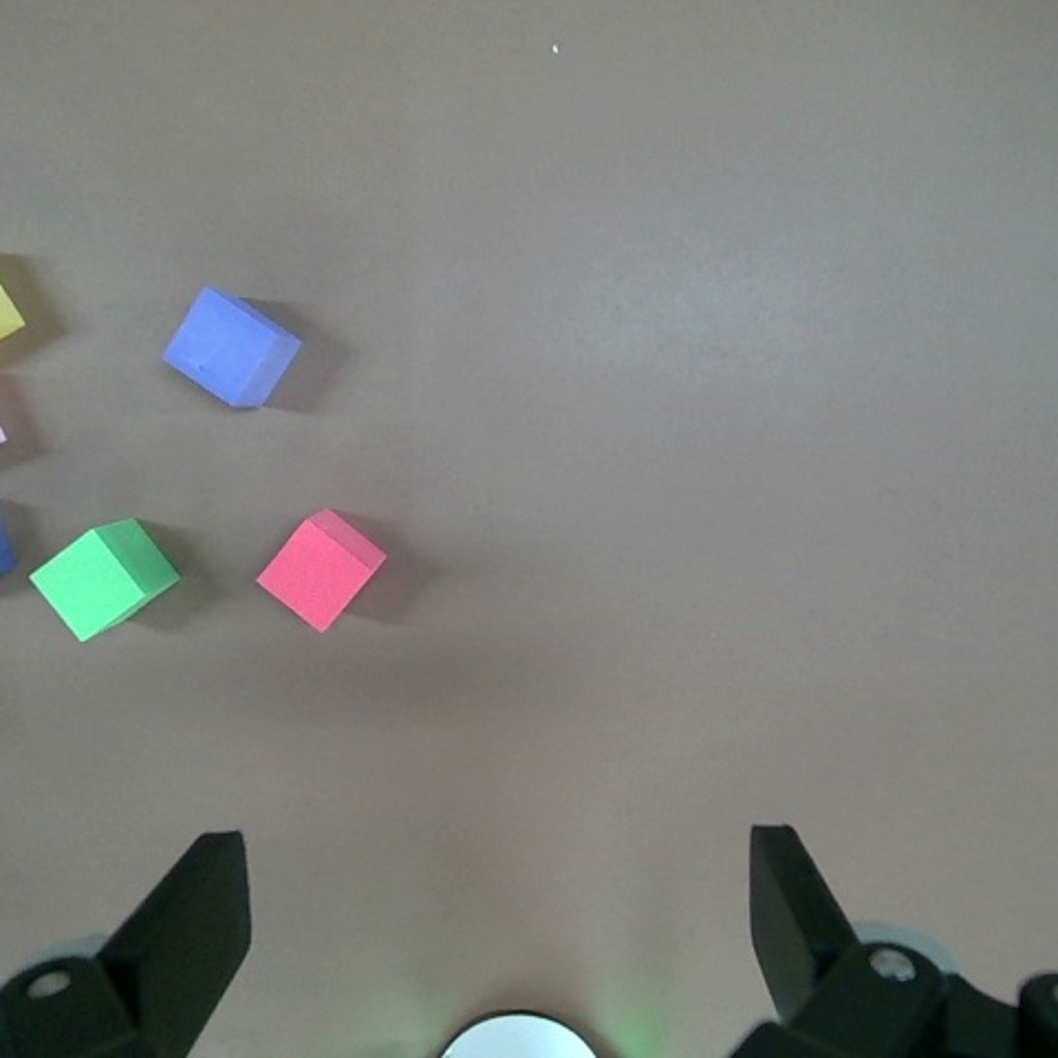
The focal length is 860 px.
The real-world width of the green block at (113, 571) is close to 8.1 cm.
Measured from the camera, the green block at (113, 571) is 60.4 cm away.
